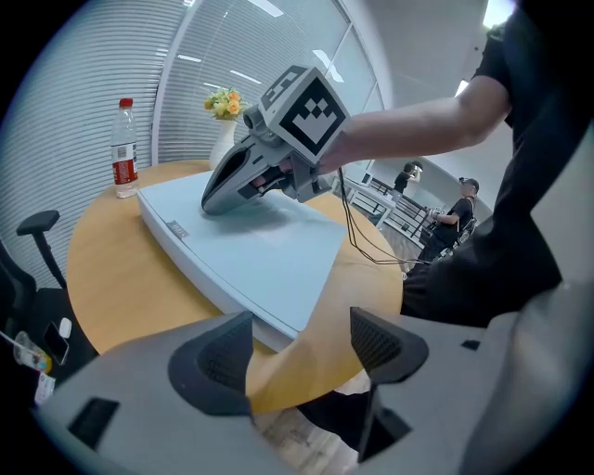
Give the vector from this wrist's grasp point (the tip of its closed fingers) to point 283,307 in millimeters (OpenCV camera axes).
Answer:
(-22, 7, 5)

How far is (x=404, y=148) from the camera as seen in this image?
13.1 cm

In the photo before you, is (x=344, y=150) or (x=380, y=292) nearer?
(x=344, y=150)

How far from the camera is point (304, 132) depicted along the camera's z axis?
9.9 centimetres

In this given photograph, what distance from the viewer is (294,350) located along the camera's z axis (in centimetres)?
12.9

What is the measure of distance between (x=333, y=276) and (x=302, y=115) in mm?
235

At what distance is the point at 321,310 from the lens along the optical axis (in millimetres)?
182

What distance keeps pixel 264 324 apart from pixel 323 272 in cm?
8.0

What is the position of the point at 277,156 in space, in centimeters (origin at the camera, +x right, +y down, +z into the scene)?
(-2.1, -7.7, 11.9)

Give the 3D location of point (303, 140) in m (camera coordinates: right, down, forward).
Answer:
(0.004, -0.084, 0.105)

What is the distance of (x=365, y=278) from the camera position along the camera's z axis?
0.268 meters

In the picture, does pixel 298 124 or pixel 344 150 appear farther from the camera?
pixel 344 150

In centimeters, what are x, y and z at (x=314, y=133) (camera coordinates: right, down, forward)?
(1.3, -9.1, 10.3)

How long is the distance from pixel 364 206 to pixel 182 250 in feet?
14.152

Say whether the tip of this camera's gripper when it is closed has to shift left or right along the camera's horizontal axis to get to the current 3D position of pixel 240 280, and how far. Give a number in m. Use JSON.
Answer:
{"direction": "left", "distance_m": 0.058}

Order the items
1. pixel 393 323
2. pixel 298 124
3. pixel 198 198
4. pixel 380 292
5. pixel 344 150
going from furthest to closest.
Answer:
pixel 380 292 → pixel 198 198 → pixel 344 150 → pixel 298 124 → pixel 393 323

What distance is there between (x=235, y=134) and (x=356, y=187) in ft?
5.636

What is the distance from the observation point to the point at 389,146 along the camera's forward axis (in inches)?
5.23

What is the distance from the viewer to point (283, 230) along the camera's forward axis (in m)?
0.189

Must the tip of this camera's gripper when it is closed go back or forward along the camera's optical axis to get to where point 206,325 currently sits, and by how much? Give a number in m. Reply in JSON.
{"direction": "back", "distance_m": 0.040}

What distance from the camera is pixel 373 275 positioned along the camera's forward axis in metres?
0.288

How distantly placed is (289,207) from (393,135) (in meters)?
0.195

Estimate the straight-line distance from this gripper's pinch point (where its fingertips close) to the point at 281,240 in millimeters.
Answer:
85

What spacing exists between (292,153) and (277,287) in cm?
12.6

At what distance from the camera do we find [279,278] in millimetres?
133

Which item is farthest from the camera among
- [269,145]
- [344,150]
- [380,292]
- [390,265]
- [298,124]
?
[390,265]

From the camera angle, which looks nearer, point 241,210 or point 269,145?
point 269,145
